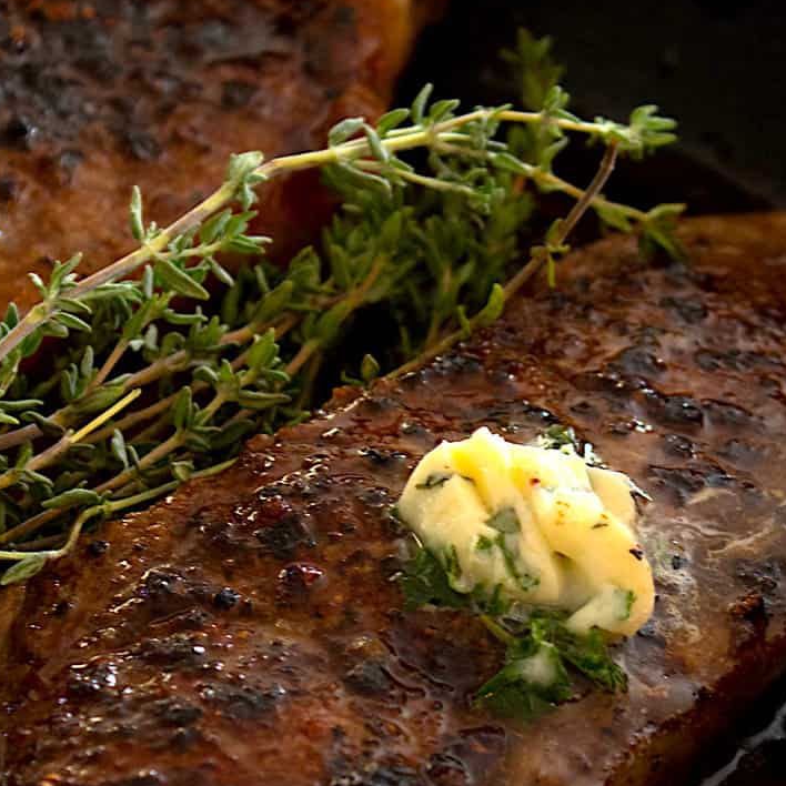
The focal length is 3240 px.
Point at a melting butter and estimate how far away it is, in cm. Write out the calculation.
Pixel: (534, 528)
Edges: (414, 469), (652, 591)
Span in the image = √((652 − 414)² + (591 − 469)²) = 267 px
Actual span ≈ 3.1 cm
Distance = focal length × actual span ÷ span in the image = 3240 × 3.1 ÷ 267 = 37.6 cm
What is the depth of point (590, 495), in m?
0.37
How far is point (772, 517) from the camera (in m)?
0.41
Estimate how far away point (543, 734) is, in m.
0.38
